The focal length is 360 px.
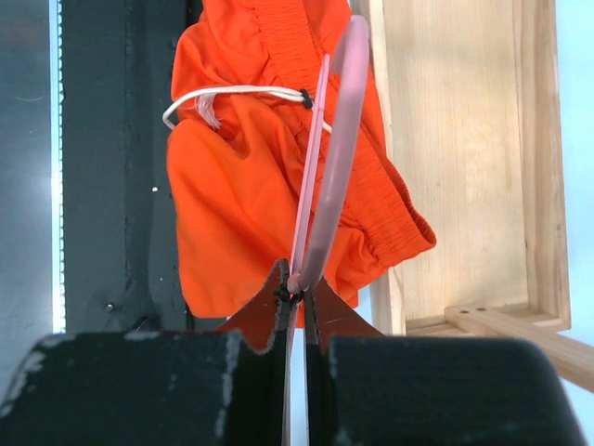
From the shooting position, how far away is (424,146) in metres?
0.44

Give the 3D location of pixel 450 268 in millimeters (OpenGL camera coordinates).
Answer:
(187, -53, -453)

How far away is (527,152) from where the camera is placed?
45.9cm

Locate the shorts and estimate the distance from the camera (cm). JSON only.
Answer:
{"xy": [232, 204], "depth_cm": 34.5}

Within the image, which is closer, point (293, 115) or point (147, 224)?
point (293, 115)

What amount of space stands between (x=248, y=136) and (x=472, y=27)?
1.123ft

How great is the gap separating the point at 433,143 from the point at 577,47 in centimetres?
26.3

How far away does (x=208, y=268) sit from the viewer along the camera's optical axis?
13.47 inches

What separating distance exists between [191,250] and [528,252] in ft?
1.38

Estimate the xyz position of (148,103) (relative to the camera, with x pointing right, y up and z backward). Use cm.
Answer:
(-15.8, 12.6, -37.5)

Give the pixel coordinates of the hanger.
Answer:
(334, 139)

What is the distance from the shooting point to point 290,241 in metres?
0.32

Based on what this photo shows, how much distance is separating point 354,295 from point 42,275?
319 millimetres

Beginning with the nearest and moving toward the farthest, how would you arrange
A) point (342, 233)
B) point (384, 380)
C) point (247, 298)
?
point (384, 380), point (342, 233), point (247, 298)

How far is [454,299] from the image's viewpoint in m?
0.46

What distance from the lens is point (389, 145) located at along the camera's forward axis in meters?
0.38

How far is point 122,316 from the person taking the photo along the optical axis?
37.0cm

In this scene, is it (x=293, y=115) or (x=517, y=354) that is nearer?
(x=517, y=354)

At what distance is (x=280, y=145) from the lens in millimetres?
332
